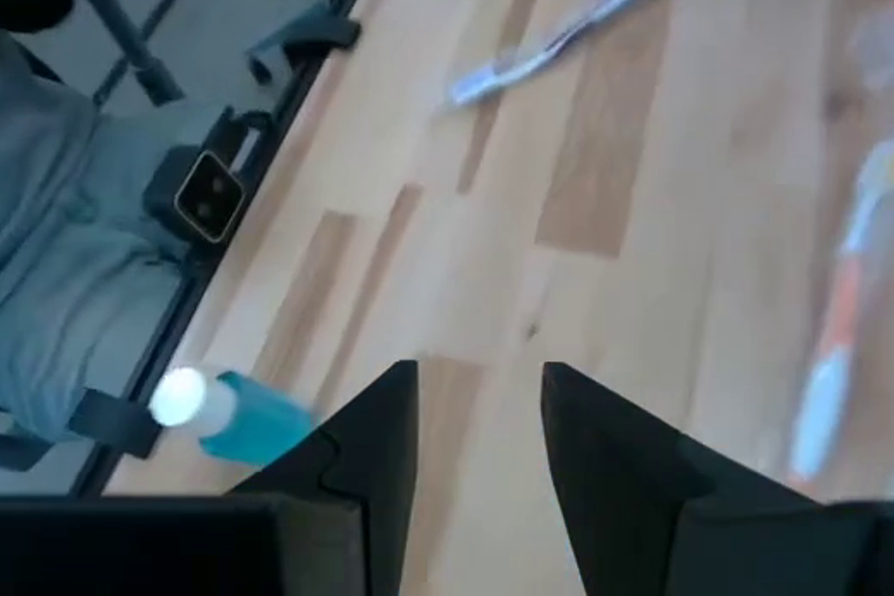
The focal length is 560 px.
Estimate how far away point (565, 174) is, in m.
0.320
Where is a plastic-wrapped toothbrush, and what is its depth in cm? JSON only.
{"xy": [521, 62], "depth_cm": 36.0}
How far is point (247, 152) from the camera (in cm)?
38.3
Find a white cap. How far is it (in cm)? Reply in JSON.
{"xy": [192, 405], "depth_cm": 20.8}
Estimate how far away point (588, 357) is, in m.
0.270
